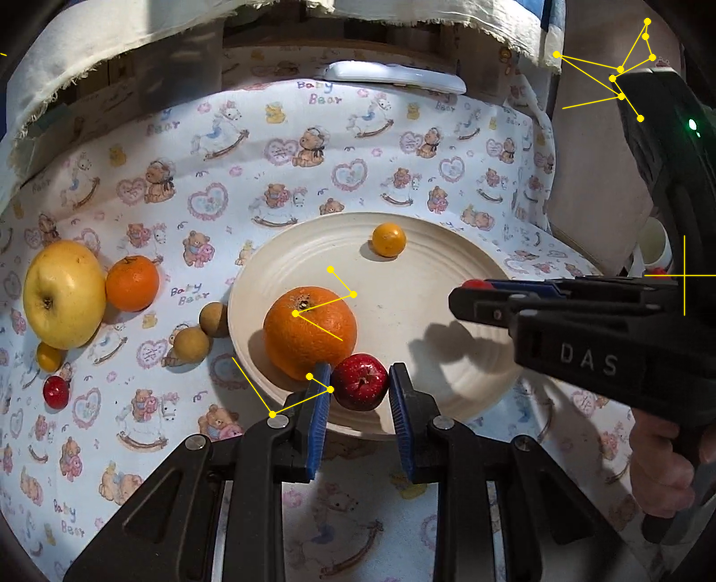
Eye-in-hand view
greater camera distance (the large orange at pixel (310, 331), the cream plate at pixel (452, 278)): the cream plate
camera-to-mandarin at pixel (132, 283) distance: 16.1 cm
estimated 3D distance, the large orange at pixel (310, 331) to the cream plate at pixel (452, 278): 13.8 cm
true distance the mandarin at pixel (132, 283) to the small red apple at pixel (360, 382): 18.9 cm
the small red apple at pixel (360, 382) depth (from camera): 11.0 cm
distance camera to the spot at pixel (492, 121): 26.1 cm
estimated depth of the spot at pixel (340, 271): 21.1 cm
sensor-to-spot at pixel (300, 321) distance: 12.8 cm
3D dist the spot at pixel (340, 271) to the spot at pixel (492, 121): 27.5 cm
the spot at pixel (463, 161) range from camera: 28.3 cm
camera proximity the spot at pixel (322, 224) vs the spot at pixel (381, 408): the spot at pixel (381, 408)
